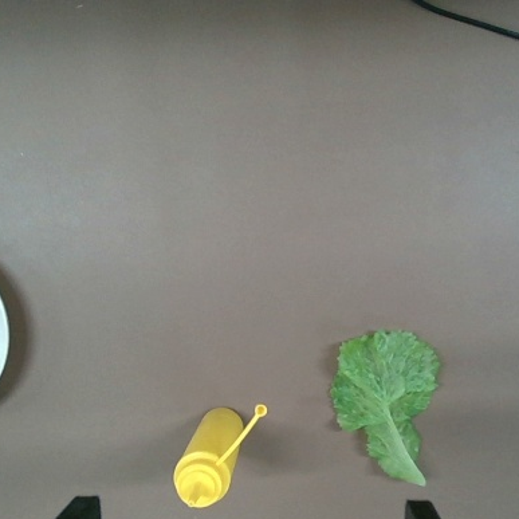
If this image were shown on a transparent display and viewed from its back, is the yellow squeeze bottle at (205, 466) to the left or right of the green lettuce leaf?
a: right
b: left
a
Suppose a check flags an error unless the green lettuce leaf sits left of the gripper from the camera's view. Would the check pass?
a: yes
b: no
b
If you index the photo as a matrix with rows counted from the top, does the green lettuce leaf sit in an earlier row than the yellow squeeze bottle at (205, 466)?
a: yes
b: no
a
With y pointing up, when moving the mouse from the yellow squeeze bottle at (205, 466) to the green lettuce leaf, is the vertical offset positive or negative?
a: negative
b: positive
b
